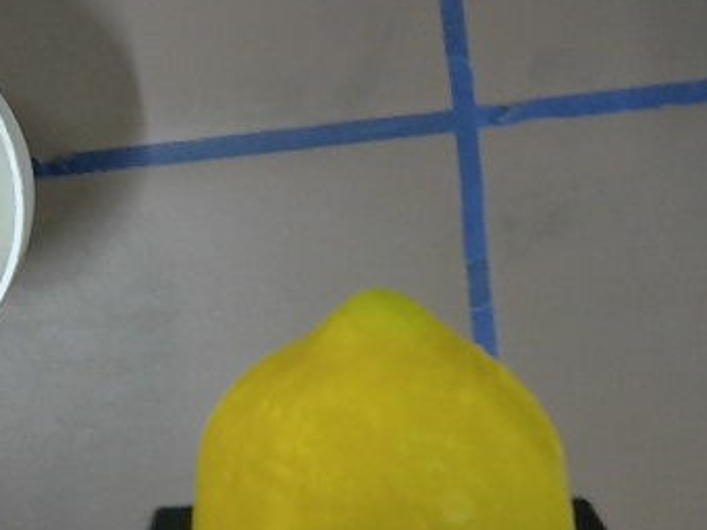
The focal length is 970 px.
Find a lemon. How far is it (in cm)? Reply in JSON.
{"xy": [383, 526], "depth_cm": 12.3}
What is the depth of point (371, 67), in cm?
42.0
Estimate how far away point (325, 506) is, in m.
0.125
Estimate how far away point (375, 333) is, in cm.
14.1
